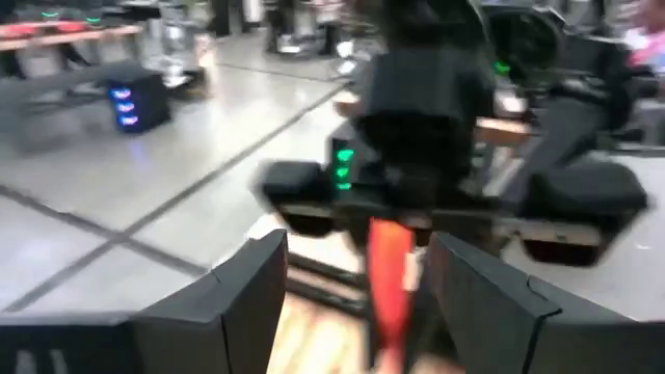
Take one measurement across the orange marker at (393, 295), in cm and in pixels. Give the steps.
Physical size ≈ 1.6 cm
Edges: (372, 294), (408, 297)
Apparent size = sqrt((408 - 372)^2 + (297 - 294)^2) = 36 px
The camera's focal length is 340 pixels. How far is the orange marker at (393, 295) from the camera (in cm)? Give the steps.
Distance = focal length * physical size / apparent size = 340 * 1.6 / 36 = 15.1 cm
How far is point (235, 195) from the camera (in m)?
2.33
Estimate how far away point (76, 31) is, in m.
2.64
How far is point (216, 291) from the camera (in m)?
0.07
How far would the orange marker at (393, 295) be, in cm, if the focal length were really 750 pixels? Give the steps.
Distance = focal length * physical size / apparent size = 750 * 1.6 / 36 = 33.3 cm
